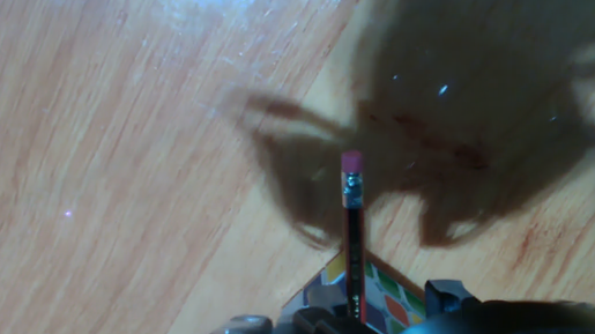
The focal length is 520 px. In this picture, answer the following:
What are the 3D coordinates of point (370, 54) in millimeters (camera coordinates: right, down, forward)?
(31, -48, 225)

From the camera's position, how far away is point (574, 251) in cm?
26.9

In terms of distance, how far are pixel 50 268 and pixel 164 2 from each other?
0.495 feet

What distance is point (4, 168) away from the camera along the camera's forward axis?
0.805 ft

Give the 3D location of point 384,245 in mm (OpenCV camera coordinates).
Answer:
(44, 40, 266)

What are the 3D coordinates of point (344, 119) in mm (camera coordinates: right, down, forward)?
(21, -21, 238)

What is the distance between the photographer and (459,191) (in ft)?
0.832

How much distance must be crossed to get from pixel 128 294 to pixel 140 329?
0.082 ft

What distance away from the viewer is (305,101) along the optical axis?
0.234 meters

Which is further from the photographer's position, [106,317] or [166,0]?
[106,317]

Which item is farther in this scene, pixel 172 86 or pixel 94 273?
pixel 94 273

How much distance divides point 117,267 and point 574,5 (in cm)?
24.4

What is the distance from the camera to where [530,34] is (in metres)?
0.223

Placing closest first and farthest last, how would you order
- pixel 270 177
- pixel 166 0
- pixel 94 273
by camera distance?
pixel 166 0
pixel 270 177
pixel 94 273

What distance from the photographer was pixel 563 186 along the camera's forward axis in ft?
0.831

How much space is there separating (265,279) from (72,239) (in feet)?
0.327

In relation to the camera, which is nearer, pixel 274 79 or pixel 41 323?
pixel 274 79

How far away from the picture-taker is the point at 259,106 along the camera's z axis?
235 mm

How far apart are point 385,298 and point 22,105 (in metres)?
0.188

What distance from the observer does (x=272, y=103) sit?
23.4cm

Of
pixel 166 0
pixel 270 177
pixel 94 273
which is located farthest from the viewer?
pixel 94 273

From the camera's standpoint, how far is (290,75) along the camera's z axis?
0.229 metres

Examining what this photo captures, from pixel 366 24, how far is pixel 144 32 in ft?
0.304
